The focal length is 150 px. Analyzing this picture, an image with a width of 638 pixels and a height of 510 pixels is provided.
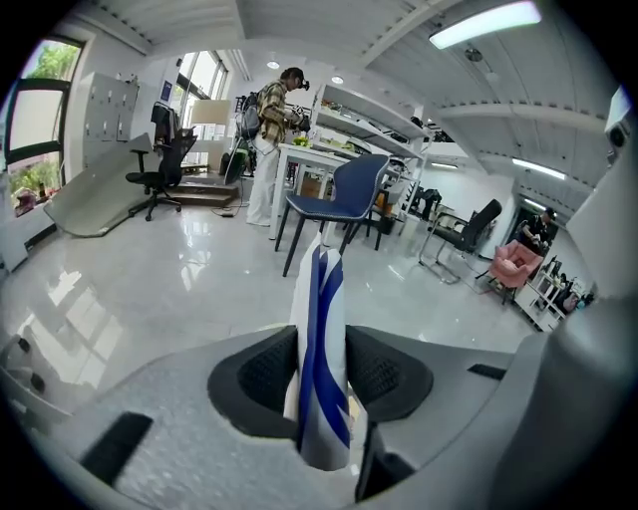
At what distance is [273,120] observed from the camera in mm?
1000

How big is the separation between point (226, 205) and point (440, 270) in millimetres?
2918

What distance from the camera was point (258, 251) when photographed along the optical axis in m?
1.067

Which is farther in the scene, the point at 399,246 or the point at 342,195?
the point at 399,246

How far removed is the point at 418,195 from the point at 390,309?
19.384 feet

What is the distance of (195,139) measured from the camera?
1258mm

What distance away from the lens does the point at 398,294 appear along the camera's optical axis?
985 millimetres

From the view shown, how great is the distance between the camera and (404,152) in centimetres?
213.2

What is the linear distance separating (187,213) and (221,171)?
6.341 ft

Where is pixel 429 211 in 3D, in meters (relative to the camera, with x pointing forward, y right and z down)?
(4.595, 3.883, -1.457)

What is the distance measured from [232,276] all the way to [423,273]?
1.684 metres

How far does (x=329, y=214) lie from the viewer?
29.48 inches

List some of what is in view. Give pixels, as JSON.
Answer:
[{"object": "blue-and-white wrapper", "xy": [320, 349]}]

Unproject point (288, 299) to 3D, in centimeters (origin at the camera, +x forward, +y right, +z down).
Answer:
(74.7, -15.9, 24.0)

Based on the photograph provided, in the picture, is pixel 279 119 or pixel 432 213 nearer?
pixel 279 119

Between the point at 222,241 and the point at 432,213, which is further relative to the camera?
the point at 432,213

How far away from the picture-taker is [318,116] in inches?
63.54

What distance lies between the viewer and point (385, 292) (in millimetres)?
970
